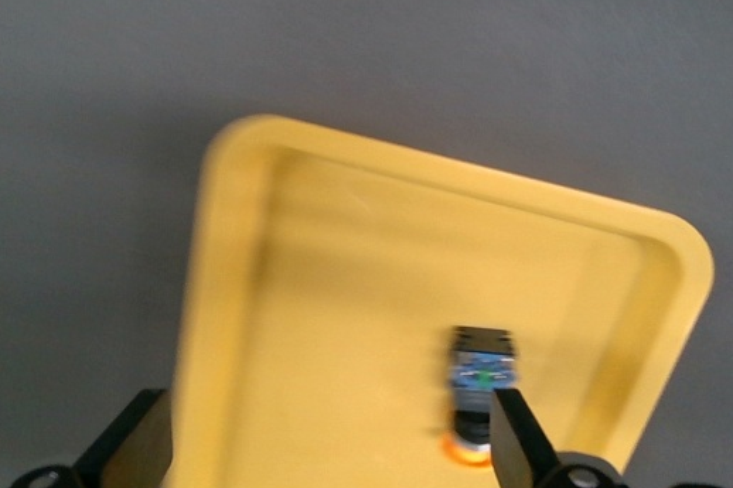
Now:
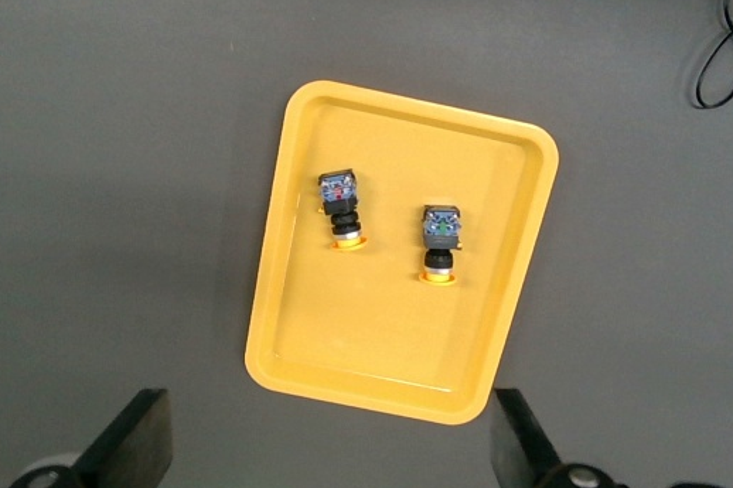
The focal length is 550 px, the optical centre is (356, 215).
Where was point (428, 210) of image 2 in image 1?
[462, 341]
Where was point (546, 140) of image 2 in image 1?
[692, 241]
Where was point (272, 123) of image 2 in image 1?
[199, 181]
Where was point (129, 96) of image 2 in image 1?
out of view
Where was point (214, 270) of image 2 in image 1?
[120, 398]
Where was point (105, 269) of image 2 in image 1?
out of view
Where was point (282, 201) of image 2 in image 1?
[210, 317]
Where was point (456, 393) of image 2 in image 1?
out of view
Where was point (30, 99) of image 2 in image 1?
out of view
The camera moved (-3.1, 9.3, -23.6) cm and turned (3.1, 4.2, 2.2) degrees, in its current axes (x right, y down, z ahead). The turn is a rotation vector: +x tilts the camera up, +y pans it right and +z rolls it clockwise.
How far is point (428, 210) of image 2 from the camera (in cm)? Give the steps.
In image 1: (462, 341)
Lens distortion: small
With the camera's turn undone = (462, 341) rotated by (-3.1, -4.2, -2.2) degrees = (427, 368)
Disparity in y = 368 - 210 = 158 px
Pixels from centre = 368 - 215 = 153 px
Depth = (focal length * move down - pixels from centre * move ahead) / disparity = (550 * 9.3 - 153 * (-23.6)) / 158 = (5115 - (-3610.8)) / 158 = 8725.8 / 158 = 55.2 cm
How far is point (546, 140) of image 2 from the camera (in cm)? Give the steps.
In image 1: (692, 241)
Lens distortion: small
With the camera's turn undone = (692, 241) rotated by (-3.1, -4.2, -2.2) degrees = (641, 258)
Disparity in y = 258 - 140 = 118 px
Pixels from centre = 258 - 215 = 43 px
Depth = (focal length * move down - pixels from centre * move ahead) / disparity = (550 * 9.3 - 43 * (-23.6)) / 118 = (5115 - (-1014.8)) / 118 = 6129.8 / 118 = 51.9 cm
